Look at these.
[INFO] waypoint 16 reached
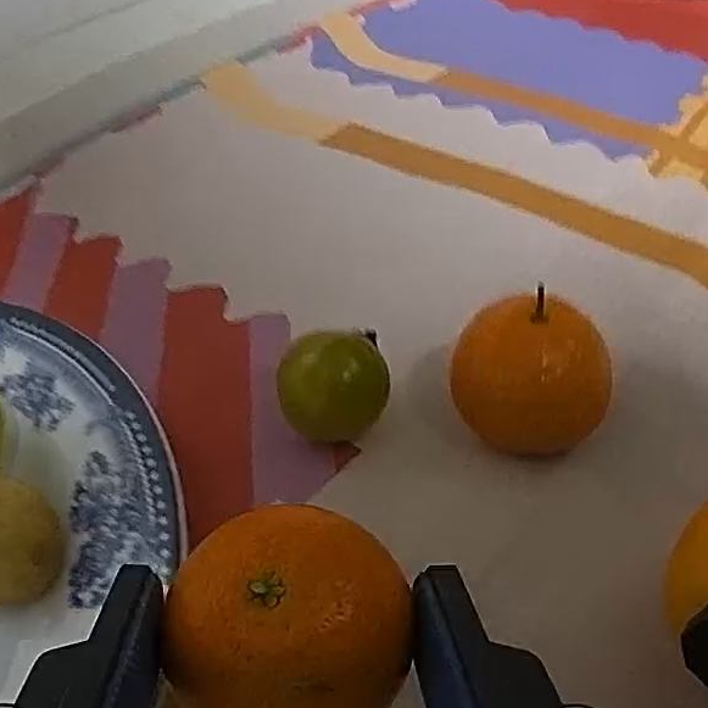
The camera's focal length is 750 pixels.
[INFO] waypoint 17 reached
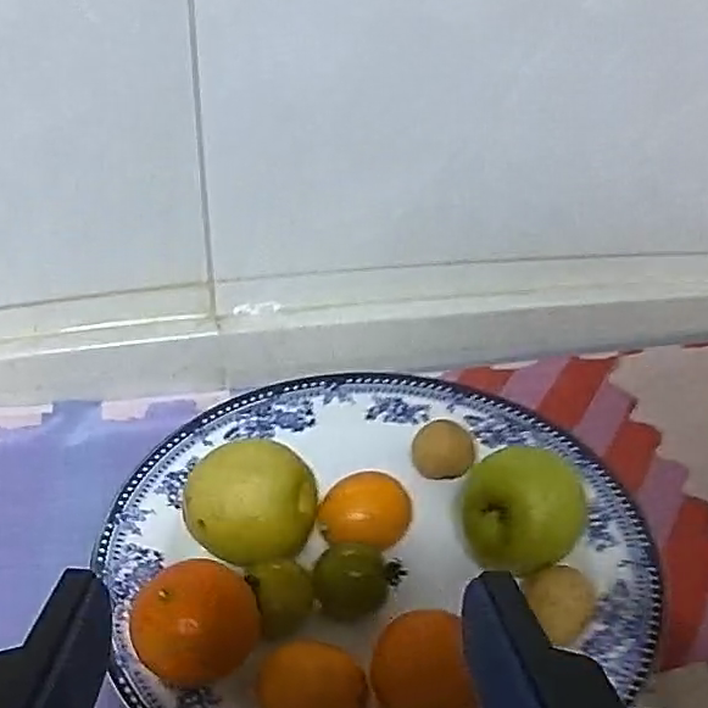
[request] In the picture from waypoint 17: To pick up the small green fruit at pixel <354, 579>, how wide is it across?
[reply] About 2.7cm.
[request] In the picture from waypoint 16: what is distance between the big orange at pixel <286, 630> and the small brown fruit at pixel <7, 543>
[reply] They're about 7.6cm apart.
